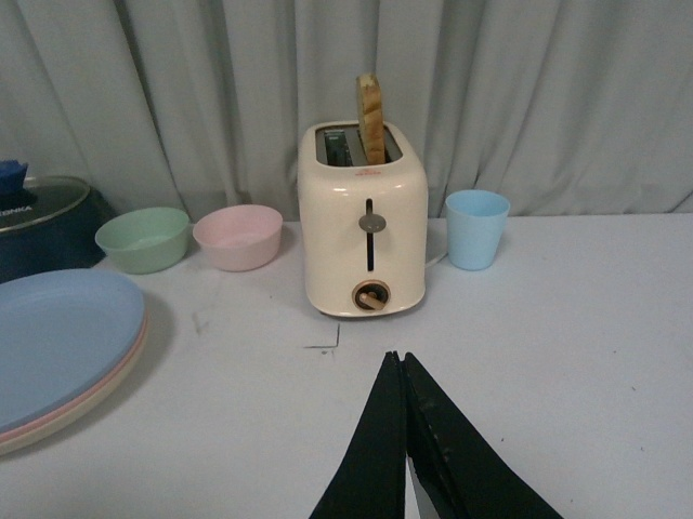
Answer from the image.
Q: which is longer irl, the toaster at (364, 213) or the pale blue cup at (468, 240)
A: the toaster
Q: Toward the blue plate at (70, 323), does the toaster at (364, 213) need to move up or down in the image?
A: down
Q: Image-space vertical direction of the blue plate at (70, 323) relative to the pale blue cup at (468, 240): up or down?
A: down
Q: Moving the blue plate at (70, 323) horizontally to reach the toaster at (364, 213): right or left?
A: right
